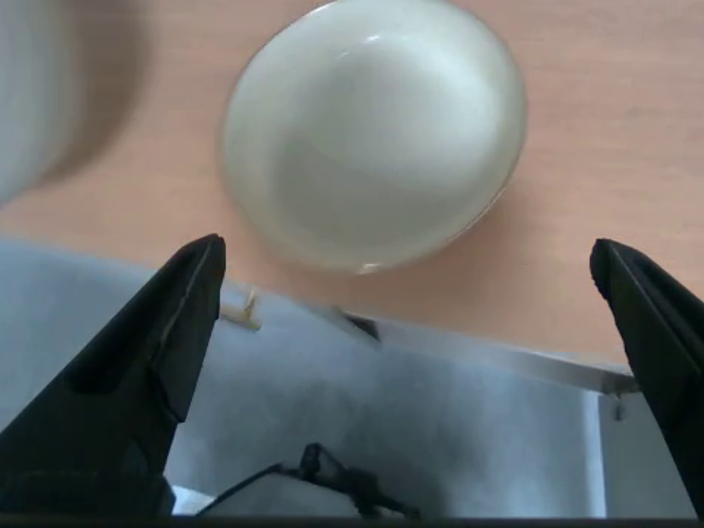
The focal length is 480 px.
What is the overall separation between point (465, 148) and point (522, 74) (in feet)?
0.171

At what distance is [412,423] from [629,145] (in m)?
0.806

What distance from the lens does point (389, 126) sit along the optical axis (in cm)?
24.6

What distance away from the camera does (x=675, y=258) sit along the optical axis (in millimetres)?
194

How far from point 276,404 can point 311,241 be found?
84.5 cm

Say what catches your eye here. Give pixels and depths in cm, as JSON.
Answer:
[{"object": "small bowl", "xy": [371, 132], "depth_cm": 24.8}]

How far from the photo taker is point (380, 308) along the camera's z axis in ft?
0.707

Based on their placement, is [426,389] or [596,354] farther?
[426,389]

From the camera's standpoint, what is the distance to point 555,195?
21.5 centimetres

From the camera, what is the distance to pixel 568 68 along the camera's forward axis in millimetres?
236

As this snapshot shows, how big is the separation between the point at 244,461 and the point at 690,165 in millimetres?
997

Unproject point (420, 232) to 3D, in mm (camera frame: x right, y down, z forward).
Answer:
(33, -15, 223)

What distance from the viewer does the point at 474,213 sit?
0.216m

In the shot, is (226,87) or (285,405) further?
(285,405)

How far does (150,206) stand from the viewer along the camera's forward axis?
0.864ft

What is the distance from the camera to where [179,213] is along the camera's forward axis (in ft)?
0.843

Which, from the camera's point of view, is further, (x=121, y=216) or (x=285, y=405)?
(x=285, y=405)

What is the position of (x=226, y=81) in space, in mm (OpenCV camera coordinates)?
(-74, -108, 282)
